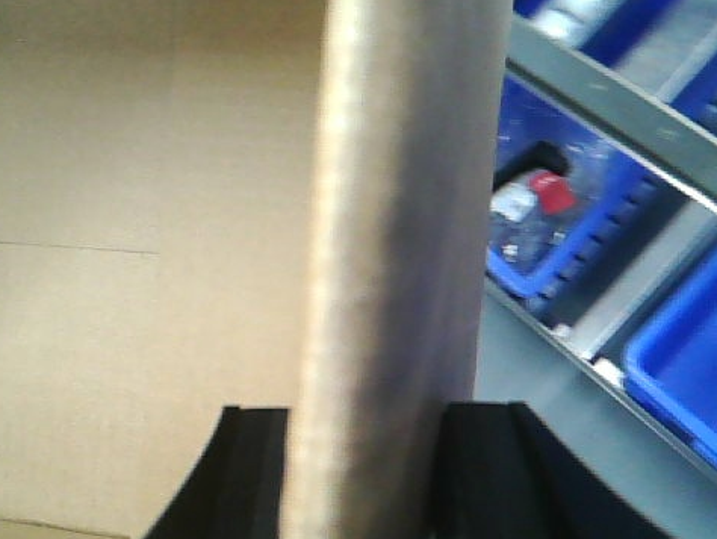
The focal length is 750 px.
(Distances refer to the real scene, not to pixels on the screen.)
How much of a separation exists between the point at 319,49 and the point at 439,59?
243 millimetres

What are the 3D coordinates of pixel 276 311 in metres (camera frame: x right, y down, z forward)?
(-0.035, 0.018, 0.319)

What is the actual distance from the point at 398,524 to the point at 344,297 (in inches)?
1.28

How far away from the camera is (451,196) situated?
0.329ft

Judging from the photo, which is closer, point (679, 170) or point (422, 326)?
point (422, 326)

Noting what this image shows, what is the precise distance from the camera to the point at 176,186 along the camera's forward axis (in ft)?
1.108

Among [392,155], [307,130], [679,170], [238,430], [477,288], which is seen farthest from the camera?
[679,170]

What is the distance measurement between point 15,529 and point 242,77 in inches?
8.79

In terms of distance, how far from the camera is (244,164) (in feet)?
1.082

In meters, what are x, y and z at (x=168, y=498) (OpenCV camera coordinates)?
(-0.083, 0.100, 0.331)

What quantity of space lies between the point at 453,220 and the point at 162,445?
0.258 m

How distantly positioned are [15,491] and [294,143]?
200 millimetres

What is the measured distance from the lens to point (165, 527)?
8.7 cm

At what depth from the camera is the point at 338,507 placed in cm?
8.2

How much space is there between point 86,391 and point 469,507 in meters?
0.285

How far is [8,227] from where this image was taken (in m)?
0.359

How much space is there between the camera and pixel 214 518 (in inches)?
3.45

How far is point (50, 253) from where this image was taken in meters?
0.351

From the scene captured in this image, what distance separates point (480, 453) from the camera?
0.099 m

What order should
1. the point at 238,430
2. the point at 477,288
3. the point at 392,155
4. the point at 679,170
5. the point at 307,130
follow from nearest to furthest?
the point at 392,155 → the point at 238,430 → the point at 477,288 → the point at 307,130 → the point at 679,170

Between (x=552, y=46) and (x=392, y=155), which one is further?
(x=552, y=46)

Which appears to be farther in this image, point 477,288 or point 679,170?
point 679,170

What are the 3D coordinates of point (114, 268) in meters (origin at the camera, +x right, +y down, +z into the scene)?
(-0.111, 0.000, 0.343)
